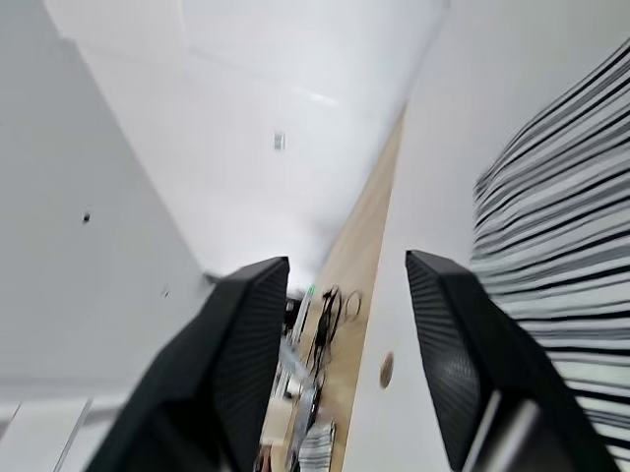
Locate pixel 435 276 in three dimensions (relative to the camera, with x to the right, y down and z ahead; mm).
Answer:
(27, 6, 74)

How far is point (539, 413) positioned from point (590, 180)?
0.20m

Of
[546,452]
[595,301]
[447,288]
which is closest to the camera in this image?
[546,452]

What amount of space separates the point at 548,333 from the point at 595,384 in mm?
37

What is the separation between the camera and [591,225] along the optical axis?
17.4 cm

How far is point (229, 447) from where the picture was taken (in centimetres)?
6.4

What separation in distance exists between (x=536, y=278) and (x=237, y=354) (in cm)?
20.9

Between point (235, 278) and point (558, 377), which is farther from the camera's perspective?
point (235, 278)

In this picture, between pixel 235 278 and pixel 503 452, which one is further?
pixel 235 278

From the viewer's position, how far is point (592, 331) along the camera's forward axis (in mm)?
158

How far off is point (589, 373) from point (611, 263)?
0.06 metres

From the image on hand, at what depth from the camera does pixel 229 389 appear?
2.48 inches

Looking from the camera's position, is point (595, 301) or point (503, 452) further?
point (595, 301)

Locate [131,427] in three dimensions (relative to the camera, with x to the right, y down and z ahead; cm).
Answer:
(-3.2, 2.9, 4.9)

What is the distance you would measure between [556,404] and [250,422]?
0.206 feet

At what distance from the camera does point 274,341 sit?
86mm

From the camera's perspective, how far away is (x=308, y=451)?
0.64 meters

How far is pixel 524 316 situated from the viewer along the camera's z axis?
201 mm

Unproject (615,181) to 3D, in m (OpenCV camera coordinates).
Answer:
(0.164, -0.040, 0.167)

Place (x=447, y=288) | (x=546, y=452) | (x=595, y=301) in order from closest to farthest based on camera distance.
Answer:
(x=546, y=452) < (x=447, y=288) < (x=595, y=301)

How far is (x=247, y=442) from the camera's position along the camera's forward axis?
70mm

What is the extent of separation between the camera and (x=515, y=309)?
209 mm
